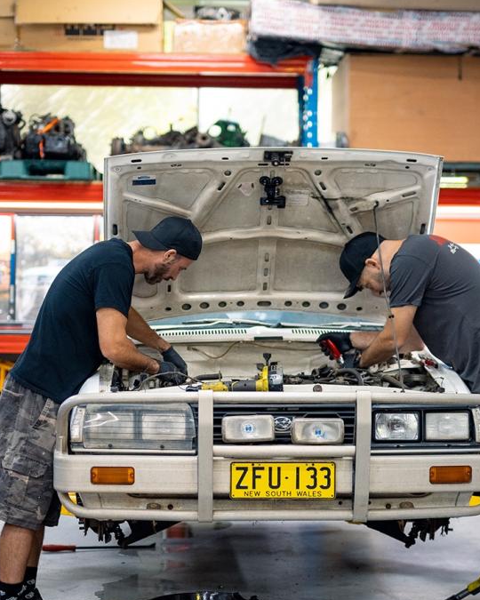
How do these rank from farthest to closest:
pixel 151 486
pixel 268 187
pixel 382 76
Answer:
pixel 382 76
pixel 268 187
pixel 151 486

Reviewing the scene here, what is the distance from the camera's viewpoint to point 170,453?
11.2 ft

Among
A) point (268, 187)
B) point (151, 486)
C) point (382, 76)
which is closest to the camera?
point (151, 486)

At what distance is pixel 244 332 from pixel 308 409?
1287 mm

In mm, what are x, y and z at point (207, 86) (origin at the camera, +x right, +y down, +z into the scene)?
(-272, -1793, 8902)

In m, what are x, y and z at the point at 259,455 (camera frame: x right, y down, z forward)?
(0.06, 0.50, 3.37)

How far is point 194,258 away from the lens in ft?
13.3

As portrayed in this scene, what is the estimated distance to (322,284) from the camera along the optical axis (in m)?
4.94

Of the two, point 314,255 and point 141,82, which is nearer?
point 314,255

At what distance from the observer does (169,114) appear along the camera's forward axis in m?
10.0

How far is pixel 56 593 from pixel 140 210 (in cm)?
167

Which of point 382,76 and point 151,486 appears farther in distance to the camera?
point 382,76

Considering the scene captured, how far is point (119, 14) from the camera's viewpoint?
8419mm

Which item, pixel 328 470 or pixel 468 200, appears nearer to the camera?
pixel 328 470

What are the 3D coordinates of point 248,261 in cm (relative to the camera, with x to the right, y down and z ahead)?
(4, -18, 491)

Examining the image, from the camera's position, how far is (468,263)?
12.8 ft

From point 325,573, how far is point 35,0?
5.43 metres

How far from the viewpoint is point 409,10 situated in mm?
8033

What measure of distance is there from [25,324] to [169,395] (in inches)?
194

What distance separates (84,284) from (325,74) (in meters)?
6.12

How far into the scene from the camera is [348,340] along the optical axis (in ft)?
14.5

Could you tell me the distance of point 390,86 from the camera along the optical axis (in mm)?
7995

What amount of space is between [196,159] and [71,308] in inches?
36.4
